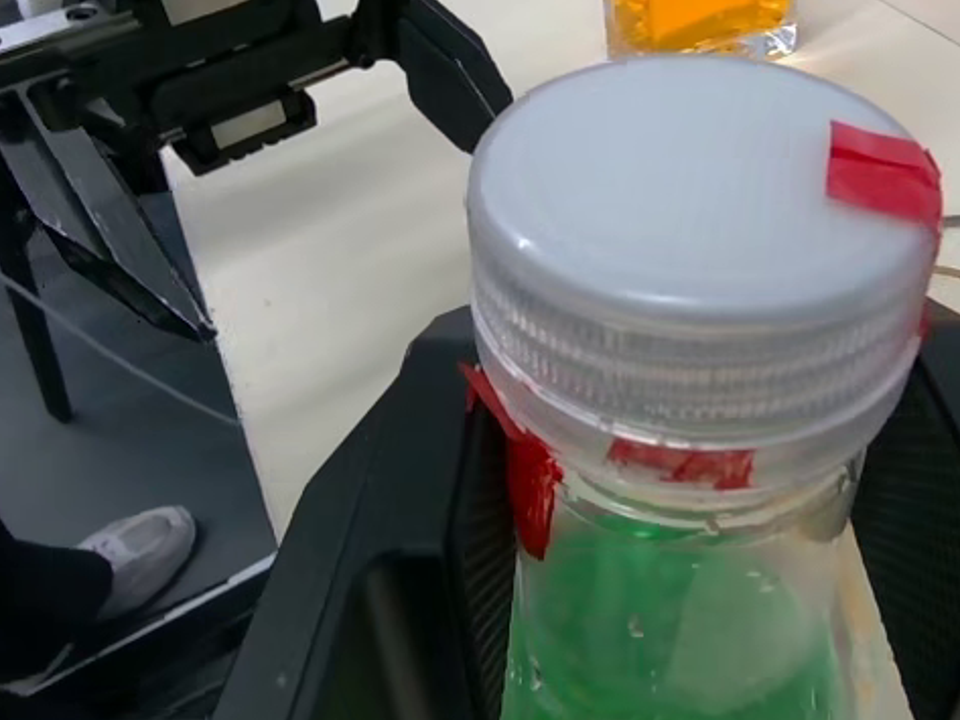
Query: Planning a pinch grasp on the cap located at <699, 224>: how wide is it?
A. 18 millimeters B. 34 millimeters
Result: B
Query: What is the distance between the camera and the cap located at <699, 224>?
A. 58 millimeters B. 234 millimeters C. 117 millimeters
Result: A
